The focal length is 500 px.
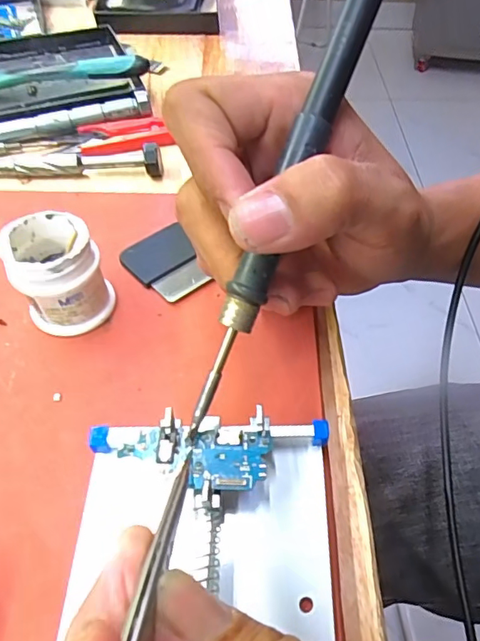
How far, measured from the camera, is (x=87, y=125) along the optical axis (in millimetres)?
319

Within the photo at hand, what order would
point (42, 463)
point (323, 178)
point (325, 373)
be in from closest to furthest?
point (323, 178) → point (42, 463) → point (325, 373)

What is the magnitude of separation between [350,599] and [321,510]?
0.097 feet

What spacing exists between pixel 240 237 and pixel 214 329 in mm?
76

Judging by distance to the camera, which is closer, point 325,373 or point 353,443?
point 353,443

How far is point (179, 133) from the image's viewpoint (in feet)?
0.518

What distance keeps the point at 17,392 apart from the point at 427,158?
1.808 meters

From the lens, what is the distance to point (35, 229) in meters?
0.213

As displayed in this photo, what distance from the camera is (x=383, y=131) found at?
5.540ft

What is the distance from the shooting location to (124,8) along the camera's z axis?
0.396m

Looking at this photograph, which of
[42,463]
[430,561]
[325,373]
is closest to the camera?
[42,463]

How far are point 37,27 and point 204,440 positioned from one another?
0.401 m

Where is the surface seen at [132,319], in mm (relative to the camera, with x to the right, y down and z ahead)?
(-46, 0, 225)

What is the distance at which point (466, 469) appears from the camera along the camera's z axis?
304mm

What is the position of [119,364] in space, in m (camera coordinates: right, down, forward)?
(-0.048, 0.019, 0.210)

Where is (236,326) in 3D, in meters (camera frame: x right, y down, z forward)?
(0.000, 0.002, 0.159)

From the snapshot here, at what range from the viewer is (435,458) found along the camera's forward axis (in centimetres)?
30.4

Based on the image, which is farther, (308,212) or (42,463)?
(42,463)

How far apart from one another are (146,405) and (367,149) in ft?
0.413

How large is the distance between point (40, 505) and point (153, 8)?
385 mm

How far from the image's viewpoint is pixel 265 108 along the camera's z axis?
163 millimetres

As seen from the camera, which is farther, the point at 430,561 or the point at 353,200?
the point at 430,561

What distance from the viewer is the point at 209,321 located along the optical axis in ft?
0.720
